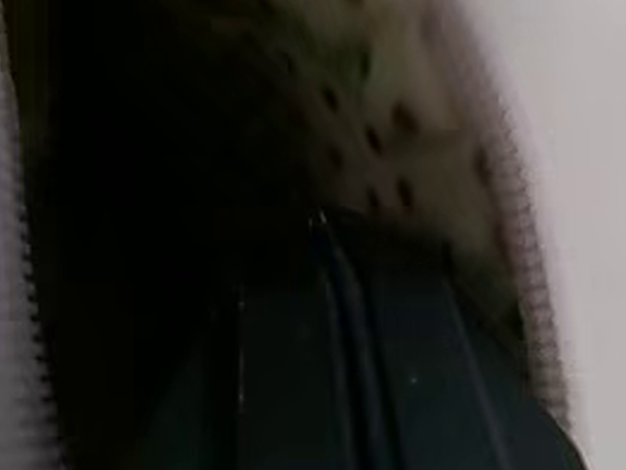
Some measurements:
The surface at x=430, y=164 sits 3.4 in from the camera.
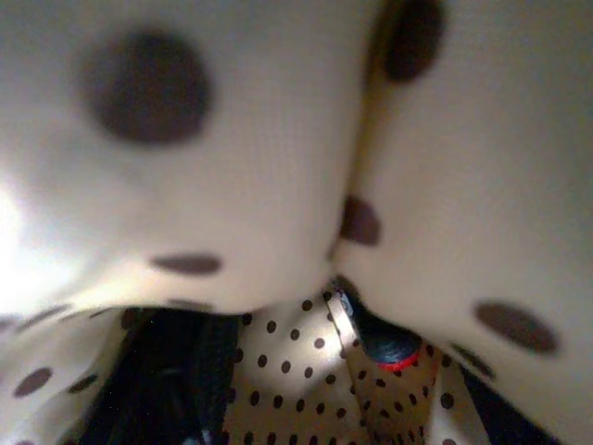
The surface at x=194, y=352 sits 2.4 in from the camera.
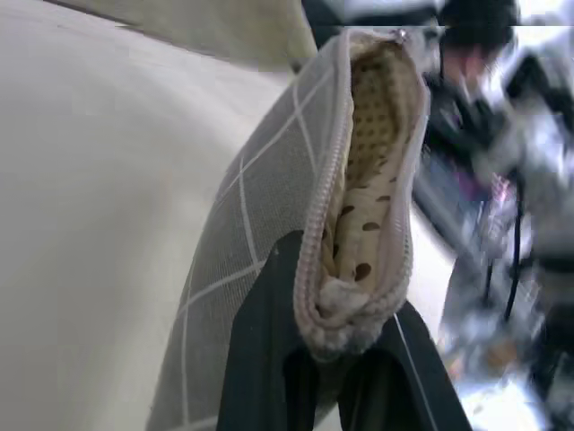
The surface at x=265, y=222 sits 4.1 in from the camera.
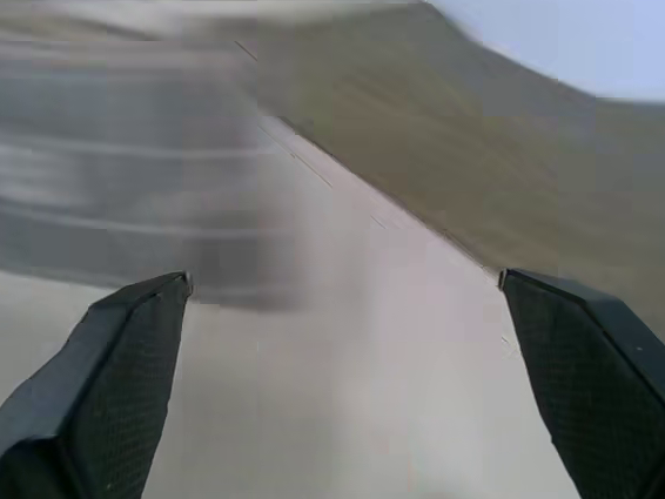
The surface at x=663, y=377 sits 2.4 in from the camera.
